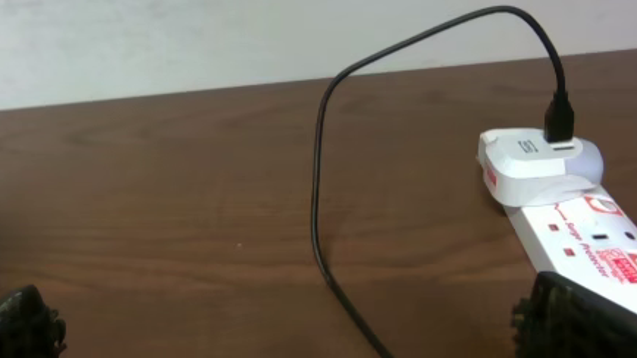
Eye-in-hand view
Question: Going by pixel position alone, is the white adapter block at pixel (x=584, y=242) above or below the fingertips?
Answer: Above.

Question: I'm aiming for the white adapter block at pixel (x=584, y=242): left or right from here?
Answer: Right.

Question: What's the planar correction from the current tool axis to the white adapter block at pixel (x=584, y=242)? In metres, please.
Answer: Right by 0.186 m / down by 0.098 m.

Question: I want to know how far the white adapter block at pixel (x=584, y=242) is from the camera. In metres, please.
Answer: About 0.285 m.

